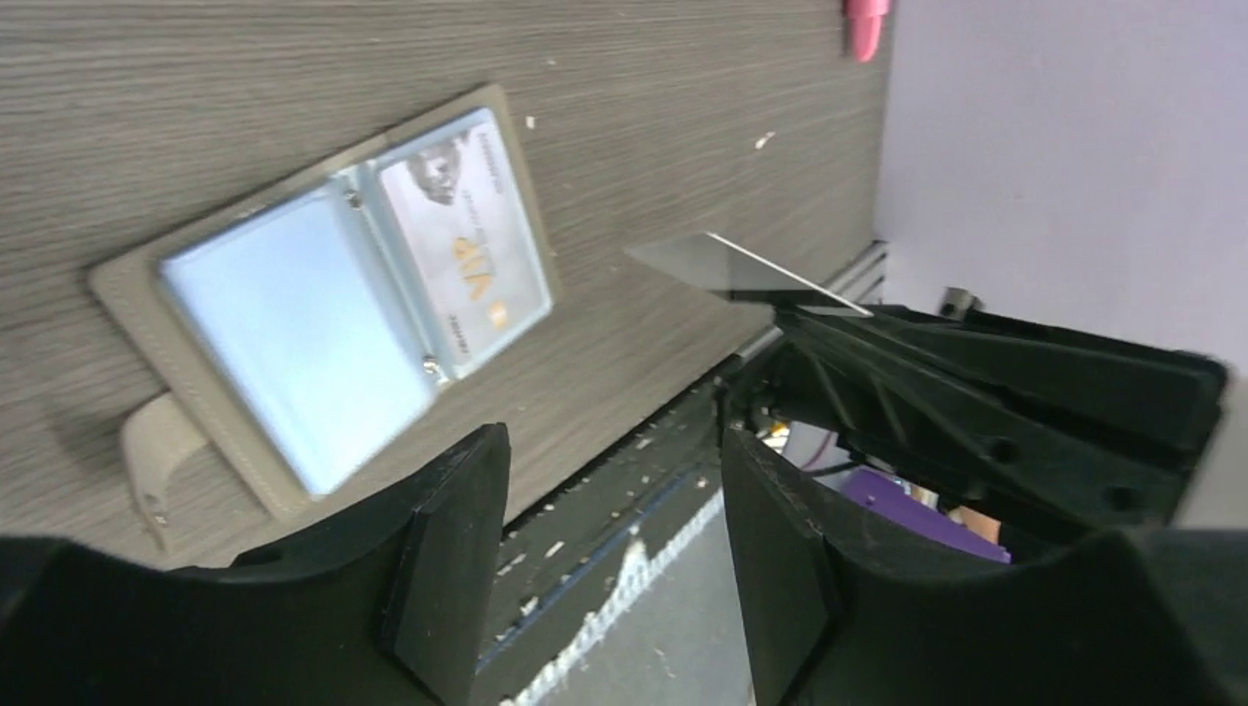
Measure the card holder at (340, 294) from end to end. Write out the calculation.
Physical span ~ 15.5 cm
Edge pixels: (178, 399), (542, 229)
Span in the image = sqrt((542 - 178)**2 + (399 - 229)**2) = 402 px
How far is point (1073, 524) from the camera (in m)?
0.209
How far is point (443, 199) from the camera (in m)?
0.241
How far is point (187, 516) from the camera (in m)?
0.202
